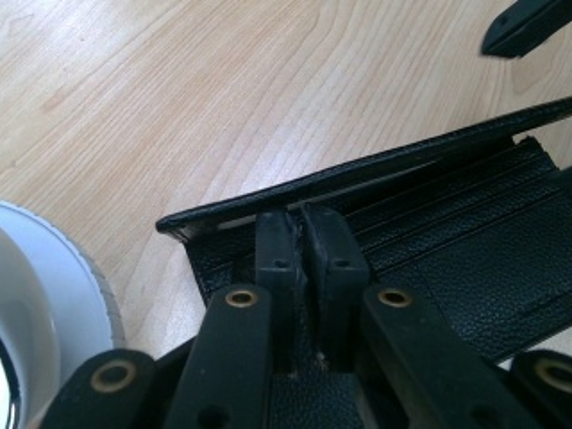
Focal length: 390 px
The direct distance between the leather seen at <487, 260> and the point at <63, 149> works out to 0.214 m.
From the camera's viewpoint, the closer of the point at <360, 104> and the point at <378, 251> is the point at <378, 251>.
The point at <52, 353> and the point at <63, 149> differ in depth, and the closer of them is the point at <52, 353>.
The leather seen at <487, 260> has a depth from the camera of 0.176 m.
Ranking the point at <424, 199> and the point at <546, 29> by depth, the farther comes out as the point at <424, 199>.
